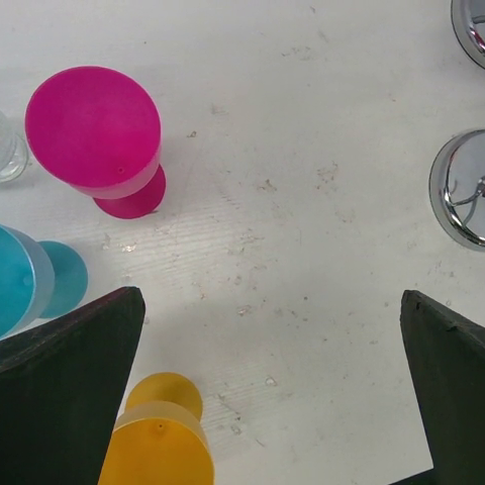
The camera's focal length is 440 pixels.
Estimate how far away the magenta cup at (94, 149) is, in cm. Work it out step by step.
Actual size ≈ 8.0 cm
Opposite edges: (70, 185), (140, 86)
Size in pixels = √((140 - 70)² + (185 - 86)²) = 121 px
Distance from the camera = focal length · actual size / size in pixels = 440 · 8.0 / 121 = 29.1 cm
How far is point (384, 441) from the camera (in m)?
0.48
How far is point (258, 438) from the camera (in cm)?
45.4
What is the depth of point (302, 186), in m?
0.48
